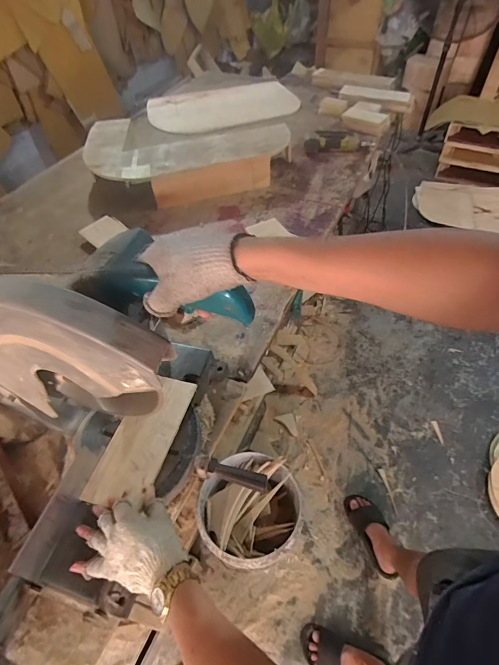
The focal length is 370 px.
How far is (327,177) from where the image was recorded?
4.028ft

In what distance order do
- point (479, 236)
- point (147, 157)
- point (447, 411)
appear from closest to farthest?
point (479, 236) < point (147, 157) < point (447, 411)

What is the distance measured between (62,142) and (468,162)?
7.323 ft

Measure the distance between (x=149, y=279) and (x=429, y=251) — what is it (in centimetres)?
27.8

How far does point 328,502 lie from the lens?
50.38 inches

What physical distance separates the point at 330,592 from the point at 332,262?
3.874ft

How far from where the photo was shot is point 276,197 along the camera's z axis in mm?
1176

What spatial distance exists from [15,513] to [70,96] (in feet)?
6.456

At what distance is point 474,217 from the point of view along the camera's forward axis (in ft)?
6.657

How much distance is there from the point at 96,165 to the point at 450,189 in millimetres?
1995

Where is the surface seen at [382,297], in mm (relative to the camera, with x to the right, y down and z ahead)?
(120, -32, 333)

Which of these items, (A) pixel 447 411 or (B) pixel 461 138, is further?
(B) pixel 461 138

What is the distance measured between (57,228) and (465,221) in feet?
6.652

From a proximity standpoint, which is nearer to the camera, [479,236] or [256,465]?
[479,236]

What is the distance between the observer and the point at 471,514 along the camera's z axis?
1216 millimetres

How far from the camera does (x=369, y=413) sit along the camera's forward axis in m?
1.465

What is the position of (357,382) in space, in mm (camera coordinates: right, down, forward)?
(457, 212, 1557)

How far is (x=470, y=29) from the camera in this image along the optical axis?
6.824 feet

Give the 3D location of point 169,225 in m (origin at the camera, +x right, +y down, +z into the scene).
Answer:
(-0.242, -0.324, 1.115)

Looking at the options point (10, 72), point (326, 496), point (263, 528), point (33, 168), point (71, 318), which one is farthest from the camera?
point (33, 168)

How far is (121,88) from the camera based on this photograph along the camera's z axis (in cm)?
227.3

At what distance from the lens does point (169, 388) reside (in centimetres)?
68.6

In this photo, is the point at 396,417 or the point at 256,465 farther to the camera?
the point at 396,417
